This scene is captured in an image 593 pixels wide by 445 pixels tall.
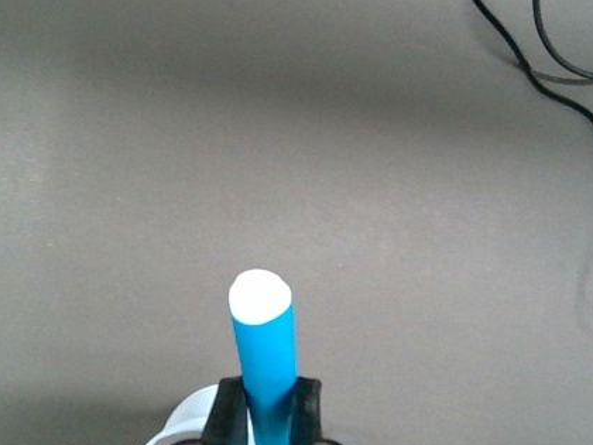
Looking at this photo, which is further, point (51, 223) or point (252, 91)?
point (252, 91)

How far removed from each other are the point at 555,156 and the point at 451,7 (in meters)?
0.126

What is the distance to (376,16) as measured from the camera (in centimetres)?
37.4

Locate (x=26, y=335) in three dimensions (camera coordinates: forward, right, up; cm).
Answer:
(32.7, -16.4, -6.8)

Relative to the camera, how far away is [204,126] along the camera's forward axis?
353 millimetres

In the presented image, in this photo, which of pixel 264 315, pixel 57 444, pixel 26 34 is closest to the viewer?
pixel 264 315

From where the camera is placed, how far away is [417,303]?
1.172 ft

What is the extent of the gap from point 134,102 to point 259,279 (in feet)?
0.837

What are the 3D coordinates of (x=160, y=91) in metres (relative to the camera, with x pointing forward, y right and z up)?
(0.352, -0.088, 0.085)

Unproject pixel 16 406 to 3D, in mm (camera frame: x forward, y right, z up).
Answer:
(322, -167, -110)

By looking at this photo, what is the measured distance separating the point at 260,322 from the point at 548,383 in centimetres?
30.6

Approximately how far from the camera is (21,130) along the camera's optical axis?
0.339m

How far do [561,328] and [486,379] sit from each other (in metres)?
0.063

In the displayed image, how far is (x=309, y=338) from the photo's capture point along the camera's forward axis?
34.7cm

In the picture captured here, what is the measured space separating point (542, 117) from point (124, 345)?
1.043ft

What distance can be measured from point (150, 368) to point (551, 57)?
343mm

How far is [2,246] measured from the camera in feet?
1.085

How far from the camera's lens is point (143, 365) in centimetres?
33.3

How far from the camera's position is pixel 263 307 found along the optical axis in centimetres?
12.7

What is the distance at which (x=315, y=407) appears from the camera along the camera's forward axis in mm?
144

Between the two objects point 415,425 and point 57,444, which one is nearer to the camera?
point 57,444

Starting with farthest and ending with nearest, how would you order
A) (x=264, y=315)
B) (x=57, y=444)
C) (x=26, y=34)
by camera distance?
1. (x=26, y=34)
2. (x=57, y=444)
3. (x=264, y=315)

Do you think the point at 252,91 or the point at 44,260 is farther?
the point at 252,91
